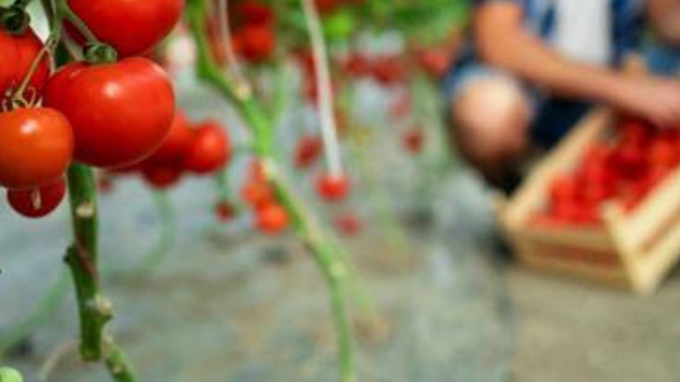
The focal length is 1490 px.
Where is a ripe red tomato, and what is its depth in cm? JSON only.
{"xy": [114, 108], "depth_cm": 97.8}
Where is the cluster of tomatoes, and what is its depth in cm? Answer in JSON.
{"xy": [71, 93], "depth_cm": 98.3}
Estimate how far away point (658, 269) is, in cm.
217.2
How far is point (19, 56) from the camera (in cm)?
98.3
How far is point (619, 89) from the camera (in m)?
2.472
